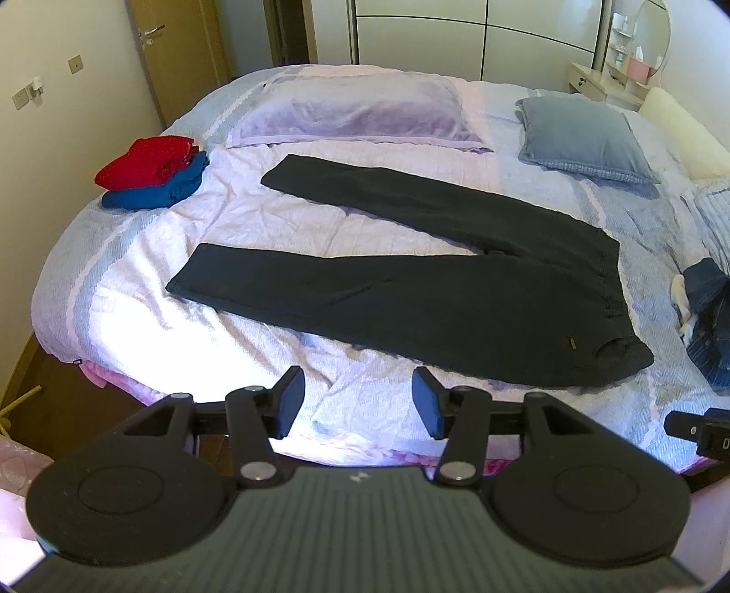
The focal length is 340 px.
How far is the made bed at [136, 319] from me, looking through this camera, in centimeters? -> 50.1 centimetres
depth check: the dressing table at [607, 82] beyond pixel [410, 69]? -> no
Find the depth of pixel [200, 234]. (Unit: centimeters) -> 65.3 centimetres
